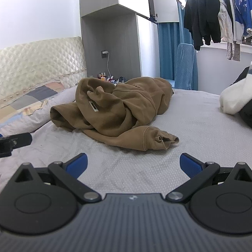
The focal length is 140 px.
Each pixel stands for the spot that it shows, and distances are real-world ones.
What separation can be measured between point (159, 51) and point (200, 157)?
2.063 meters

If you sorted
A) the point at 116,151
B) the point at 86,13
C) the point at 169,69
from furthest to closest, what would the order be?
1. the point at 169,69
2. the point at 86,13
3. the point at 116,151

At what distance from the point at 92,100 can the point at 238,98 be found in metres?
0.573

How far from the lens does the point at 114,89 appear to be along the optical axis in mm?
634

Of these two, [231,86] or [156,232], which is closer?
[156,232]

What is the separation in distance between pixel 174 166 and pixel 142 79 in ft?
1.663

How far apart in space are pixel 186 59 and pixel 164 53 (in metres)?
0.685

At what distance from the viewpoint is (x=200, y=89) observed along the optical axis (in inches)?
80.56

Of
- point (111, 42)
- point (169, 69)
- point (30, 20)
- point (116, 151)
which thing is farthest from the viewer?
point (169, 69)

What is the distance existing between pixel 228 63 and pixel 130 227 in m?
2.417

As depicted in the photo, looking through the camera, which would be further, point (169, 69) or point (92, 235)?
point (169, 69)

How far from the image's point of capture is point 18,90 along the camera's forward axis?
814 mm

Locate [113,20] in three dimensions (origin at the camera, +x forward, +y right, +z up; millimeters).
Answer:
(1352, -161, 1216)

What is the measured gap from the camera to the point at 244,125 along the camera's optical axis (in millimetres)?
416

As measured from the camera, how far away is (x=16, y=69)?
2.532ft

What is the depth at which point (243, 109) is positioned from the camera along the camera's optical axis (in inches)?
15.34

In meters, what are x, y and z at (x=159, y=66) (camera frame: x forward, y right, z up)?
(2.077, 0.520, 0.933)

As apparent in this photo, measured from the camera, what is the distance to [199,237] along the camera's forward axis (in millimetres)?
33

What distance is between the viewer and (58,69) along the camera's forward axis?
3.574 ft

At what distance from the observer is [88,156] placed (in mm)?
418

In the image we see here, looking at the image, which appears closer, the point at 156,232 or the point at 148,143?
the point at 156,232

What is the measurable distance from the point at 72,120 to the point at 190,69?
157.9cm

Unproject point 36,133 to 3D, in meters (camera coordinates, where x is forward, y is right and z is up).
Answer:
(0.543, -0.391, -0.033)
